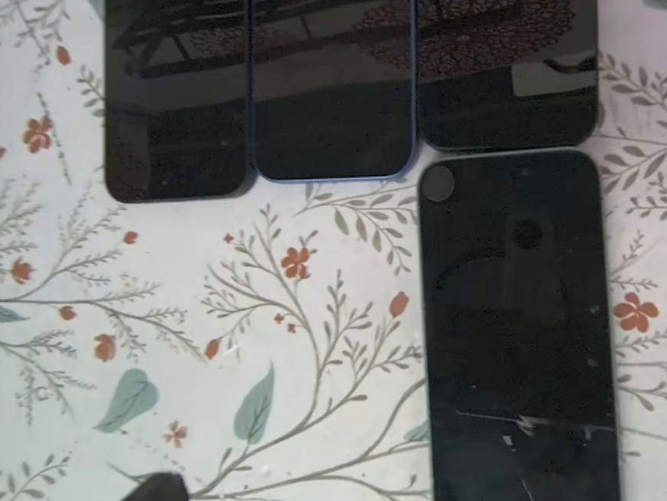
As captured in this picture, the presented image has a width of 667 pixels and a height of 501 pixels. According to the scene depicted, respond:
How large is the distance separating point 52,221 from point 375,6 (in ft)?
0.590

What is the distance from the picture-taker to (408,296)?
21.6 cm

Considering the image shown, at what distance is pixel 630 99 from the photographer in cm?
18.3

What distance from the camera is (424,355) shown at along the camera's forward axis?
8.40 inches

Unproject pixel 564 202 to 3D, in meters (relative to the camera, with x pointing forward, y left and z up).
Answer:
(0.185, -0.089, 0.017)

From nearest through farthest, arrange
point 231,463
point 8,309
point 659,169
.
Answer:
point 659,169 → point 231,463 → point 8,309

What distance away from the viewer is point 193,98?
245 mm

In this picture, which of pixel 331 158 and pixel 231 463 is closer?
pixel 331 158

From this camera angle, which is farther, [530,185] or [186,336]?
[186,336]

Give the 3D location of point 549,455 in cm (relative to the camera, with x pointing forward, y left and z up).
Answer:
(18.8, -8.2, -7.2)

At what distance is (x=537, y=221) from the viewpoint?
0.189m

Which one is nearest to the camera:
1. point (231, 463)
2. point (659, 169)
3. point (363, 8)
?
point (659, 169)

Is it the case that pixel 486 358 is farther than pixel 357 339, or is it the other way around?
pixel 357 339

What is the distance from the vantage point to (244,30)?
0.236 metres

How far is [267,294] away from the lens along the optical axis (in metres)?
0.237

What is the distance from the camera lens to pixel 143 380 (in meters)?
0.258

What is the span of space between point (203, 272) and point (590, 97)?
0.179 meters

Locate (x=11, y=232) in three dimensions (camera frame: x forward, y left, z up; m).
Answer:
(0.284, 0.150, 0.010)

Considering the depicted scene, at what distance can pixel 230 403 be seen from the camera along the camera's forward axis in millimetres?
242

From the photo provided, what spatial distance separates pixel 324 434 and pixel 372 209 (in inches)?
3.55

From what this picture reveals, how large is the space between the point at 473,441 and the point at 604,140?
122mm

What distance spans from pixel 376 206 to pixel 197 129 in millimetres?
88

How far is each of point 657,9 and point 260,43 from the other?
0.167 meters
